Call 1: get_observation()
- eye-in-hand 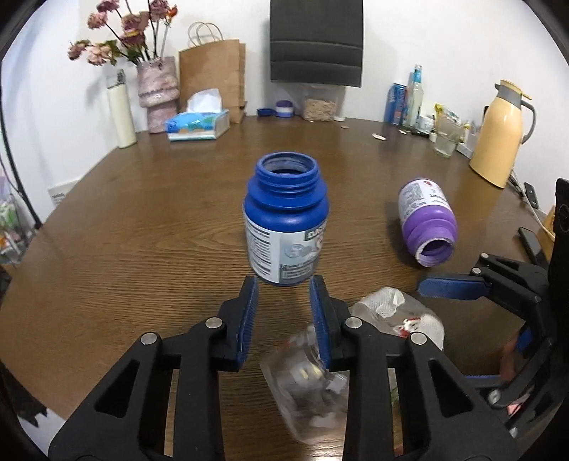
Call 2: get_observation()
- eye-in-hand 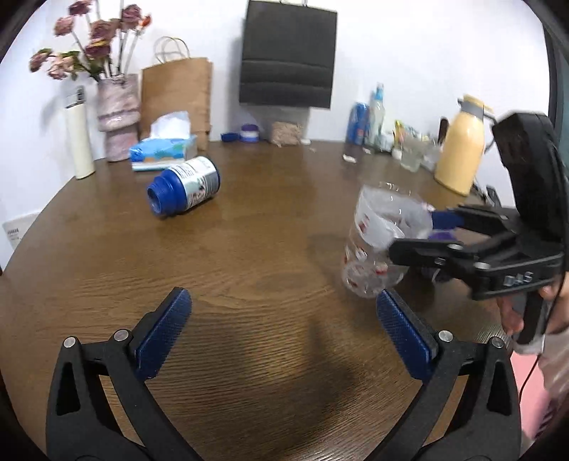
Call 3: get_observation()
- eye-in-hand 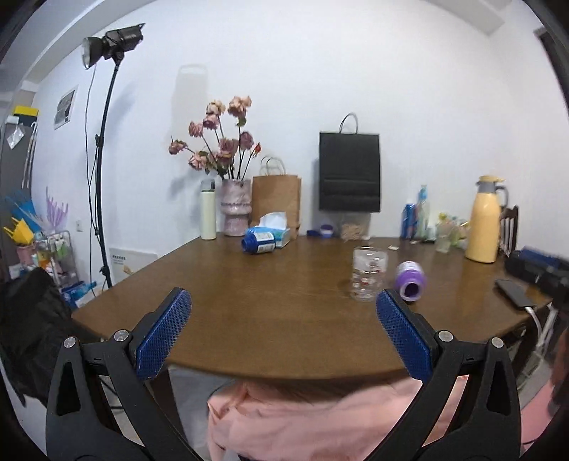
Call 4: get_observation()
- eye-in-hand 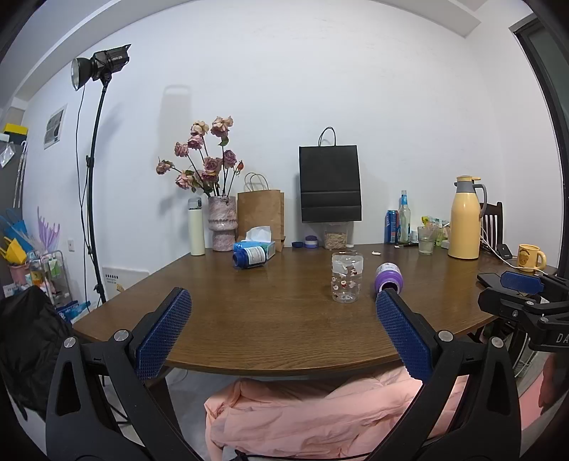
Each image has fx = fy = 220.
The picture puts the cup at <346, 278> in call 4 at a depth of 40 cm.
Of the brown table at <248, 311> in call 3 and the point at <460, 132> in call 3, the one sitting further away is the point at <460, 132> in call 3.
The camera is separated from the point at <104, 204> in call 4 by 100 cm.
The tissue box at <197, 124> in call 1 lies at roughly 43 cm from the camera.
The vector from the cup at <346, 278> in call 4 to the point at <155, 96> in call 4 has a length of 132 cm.
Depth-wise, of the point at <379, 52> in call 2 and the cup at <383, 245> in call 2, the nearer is the cup at <383, 245> in call 2.
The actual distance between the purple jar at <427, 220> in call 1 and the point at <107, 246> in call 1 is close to 36 cm.
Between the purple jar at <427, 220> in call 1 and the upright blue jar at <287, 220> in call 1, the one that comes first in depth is the upright blue jar.
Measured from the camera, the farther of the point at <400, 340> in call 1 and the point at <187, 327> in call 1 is the point at <187, 327> in call 1.
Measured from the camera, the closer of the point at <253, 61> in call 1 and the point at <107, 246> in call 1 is the point at <107, 246> in call 1.
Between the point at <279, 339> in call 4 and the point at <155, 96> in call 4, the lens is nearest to the point at <279, 339> in call 4.
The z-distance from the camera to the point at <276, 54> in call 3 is 85 cm.
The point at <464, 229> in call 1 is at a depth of 25 cm.
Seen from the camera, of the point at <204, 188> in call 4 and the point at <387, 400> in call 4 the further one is the point at <204, 188> in call 4.
